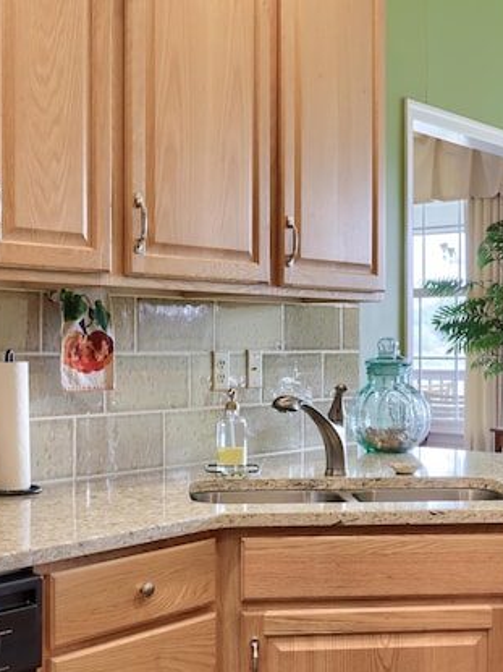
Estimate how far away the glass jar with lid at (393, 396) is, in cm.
273.8
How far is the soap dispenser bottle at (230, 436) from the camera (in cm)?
240.8
